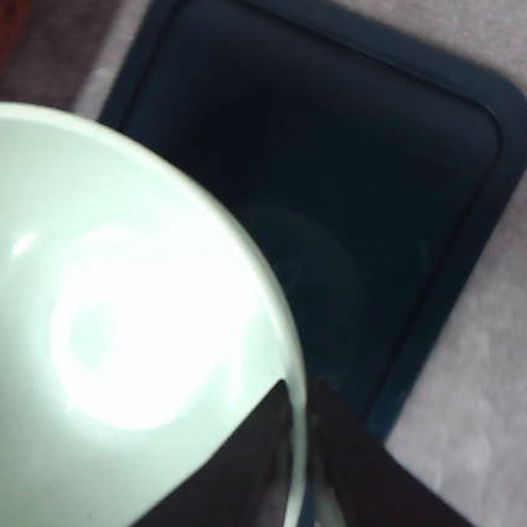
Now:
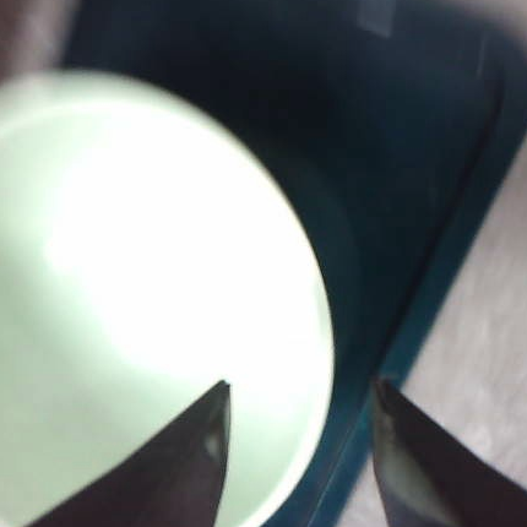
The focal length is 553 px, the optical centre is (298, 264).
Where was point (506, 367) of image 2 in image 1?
[506, 379]
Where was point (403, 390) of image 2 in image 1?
[410, 399]
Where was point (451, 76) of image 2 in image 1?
[457, 115]
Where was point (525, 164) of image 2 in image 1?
[522, 194]
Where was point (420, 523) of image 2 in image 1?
on the gripper
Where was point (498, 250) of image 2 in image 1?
[498, 270]
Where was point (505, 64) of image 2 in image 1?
[505, 106]
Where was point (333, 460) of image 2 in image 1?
hidden
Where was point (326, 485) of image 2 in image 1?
hidden
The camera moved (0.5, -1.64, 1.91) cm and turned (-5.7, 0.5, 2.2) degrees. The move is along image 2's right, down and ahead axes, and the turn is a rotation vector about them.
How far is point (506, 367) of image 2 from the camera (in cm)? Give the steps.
Same point in image 1: (506, 379)
Lens distortion: small
Corrected for the turn = (506, 379) rotated by (5.7, -0.5, -2.2) degrees = (501, 315)
Parallax in y = 315 - 367 = -52 px
Pixels from centre = 315 - 264 = 51 px
Depth = (focal length · move down - pixels from centre · move ahead) / parallax = (553 · (-1.64) - 51 · 1.91) / (-52) = (-906.92 - 97.41) / (-52) = -1004.33 / (-52) = 19.3 cm
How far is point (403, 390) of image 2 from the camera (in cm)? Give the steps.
Same point in image 1: (410, 399)
Lens distortion: small
Corrected for the turn = (410, 399) rotated by (5.7, -0.5, -2.2) degrees = (407, 338)
Parallax in y = 338 - 390 = -52 px
Pixels from centre = 338 - 264 = 74 px
Depth = (focal length · move down - pixels from centre · move ahead) / parallax = (553 · (-1.64) - 74 · 1.91) / (-52) = (-906.92 - 141.34) / (-52) = -1048.26 / (-52) = 20.2 cm
